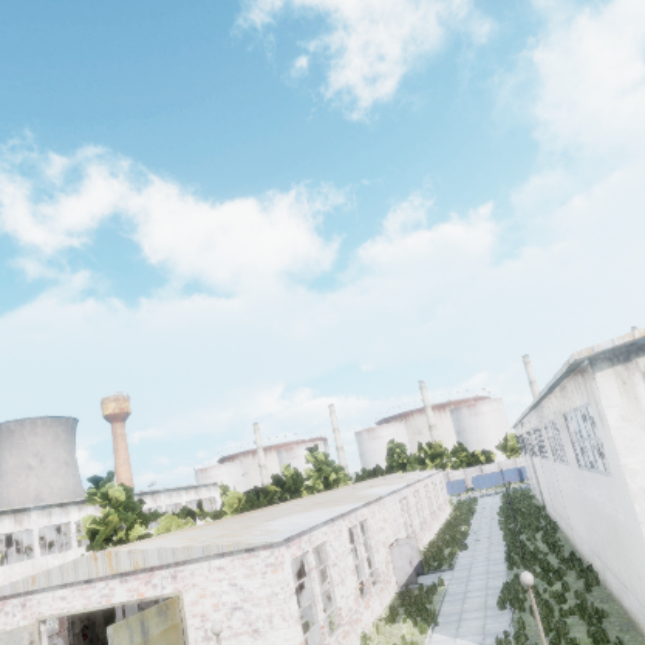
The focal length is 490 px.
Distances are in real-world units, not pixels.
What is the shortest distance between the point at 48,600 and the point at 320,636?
30.5ft

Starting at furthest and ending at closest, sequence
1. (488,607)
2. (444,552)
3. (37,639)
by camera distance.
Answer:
1. (444,552)
2. (488,607)
3. (37,639)

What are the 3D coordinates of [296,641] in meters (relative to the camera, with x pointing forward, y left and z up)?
(13.75, 0.75, -9.47)

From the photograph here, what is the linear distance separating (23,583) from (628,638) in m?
19.6

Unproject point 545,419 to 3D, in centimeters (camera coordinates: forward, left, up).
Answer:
(2387, -1137, -508)

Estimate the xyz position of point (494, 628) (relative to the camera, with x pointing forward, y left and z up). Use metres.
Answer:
(16.44, -6.27, -11.23)

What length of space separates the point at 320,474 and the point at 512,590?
1843 inches

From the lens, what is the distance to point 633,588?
12.8m

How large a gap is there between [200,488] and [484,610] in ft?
188

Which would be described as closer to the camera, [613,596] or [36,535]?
[613,596]

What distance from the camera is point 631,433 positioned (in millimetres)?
11014

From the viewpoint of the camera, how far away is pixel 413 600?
2173cm

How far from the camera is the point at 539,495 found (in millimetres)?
43932

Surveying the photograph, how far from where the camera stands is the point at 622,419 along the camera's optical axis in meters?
11.2

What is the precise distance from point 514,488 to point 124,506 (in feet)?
168

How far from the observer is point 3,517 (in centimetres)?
4273

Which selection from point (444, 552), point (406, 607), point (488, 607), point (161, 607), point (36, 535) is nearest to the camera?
point (161, 607)

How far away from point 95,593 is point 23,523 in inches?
1372

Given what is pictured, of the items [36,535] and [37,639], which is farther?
[36,535]

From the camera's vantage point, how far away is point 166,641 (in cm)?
1411

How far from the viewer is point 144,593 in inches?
611

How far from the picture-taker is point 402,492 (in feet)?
110
